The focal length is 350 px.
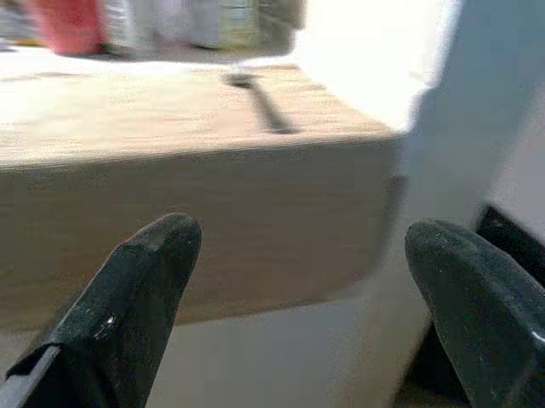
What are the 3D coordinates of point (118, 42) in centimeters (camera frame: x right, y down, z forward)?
(-22.0, -22.9, 47.8)

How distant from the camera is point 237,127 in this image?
0.27 m

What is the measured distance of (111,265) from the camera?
69mm

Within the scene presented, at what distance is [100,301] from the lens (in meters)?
0.06

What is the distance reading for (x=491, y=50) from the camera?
0.24m

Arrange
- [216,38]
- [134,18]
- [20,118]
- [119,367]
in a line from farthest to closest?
[216,38]
[134,18]
[20,118]
[119,367]

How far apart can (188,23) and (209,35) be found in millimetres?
33

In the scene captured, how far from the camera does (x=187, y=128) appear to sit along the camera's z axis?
0.26m

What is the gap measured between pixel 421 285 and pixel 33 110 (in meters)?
0.33

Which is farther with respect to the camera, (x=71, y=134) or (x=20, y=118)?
(x=20, y=118)

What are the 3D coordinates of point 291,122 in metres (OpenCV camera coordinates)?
(0.014, -0.067, 0.279)

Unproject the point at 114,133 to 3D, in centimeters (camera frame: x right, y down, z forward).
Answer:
(-11.9, -5.3, 25.3)

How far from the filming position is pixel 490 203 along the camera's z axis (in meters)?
0.35

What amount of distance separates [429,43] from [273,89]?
156 millimetres

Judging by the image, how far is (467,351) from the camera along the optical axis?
0.243ft

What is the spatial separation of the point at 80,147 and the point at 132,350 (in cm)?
21.1

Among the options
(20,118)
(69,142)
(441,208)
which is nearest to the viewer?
(69,142)

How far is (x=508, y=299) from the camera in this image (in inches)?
2.45

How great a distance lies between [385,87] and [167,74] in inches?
9.92

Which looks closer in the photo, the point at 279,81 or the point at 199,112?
the point at 199,112

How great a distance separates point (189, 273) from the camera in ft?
0.31

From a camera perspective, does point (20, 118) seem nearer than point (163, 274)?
No

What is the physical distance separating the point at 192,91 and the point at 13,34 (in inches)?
15.74
